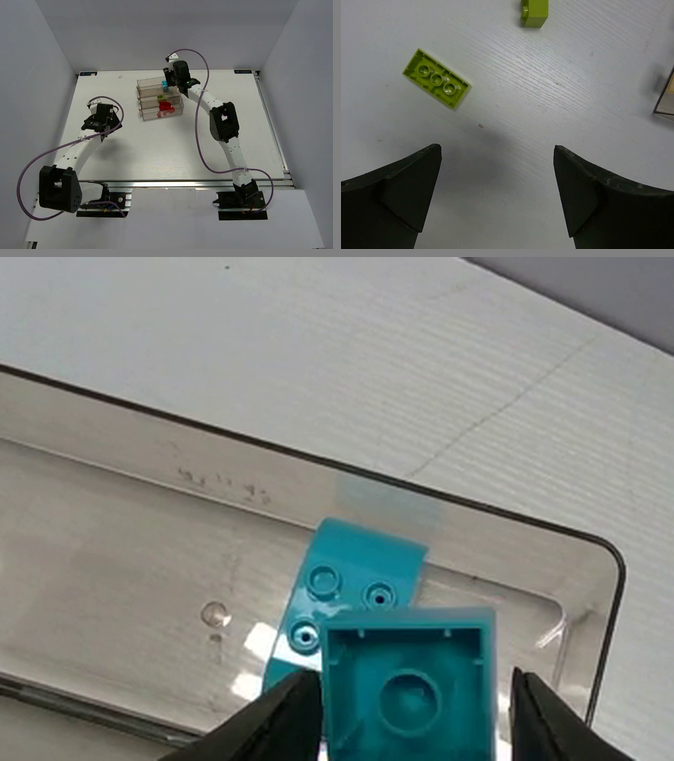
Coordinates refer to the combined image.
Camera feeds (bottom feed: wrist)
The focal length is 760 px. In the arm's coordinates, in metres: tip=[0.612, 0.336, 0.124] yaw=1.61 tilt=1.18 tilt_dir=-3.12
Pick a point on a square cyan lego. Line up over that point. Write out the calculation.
Square cyan lego: at (407, 700)
Going straight down, the gripper lands at: (412, 699)
Gap right in the image ~ -0.001 m
Gap up in the image ~ 0.000 m
Image right, in the arm's axes = (cos(yaw), sin(yaw)) = (cos(1.61), sin(1.61)) = (-0.039, 0.999)
Image up, in the arm's axes = (-sin(yaw), cos(yaw)) = (-0.999, -0.039)
Move = gap right * image right + gap up * image up = -0.001 * (-0.039, 0.999) + 0.000 * (-0.999, -0.039) = (0.000, -0.001) m
Target = tip + move = (0.612, 0.336) + (0.000, -0.001) = (0.612, 0.335) m
Length of the move = sqrt(0.000**2 + (-0.001)**2) = 0.001 m
Already lined up (within 0.02 m)? 0.001 < 0.02, so yes
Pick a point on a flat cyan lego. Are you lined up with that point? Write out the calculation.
Flat cyan lego: at (343, 582)
Going straight down, the gripper lands at: (412, 699)
Gap right in the image ~ -0.018 m
Gap up in the image ~ 0.039 m
Image right, in the arm's axes = (cos(yaw), sin(yaw)) = (cos(1.61), sin(1.61)) = (-0.039, 0.999)
Image up, in the arm's axes = (-sin(yaw), cos(yaw)) = (-0.999, -0.039)
Move = gap right * image right + gap up * image up = -0.018 * (-0.039, 0.999) + 0.039 * (-0.999, -0.039) = (-0.038, -0.020) m
Target = tip + move = (0.612, 0.336) + (-0.038, -0.020) = (0.574, 0.316) m
Length of the move = sqrt((-0.038)**2 + (-0.020)**2) = 0.043 m
Lined up (within 0.02 m)? 0.043 >= 0.02, so no
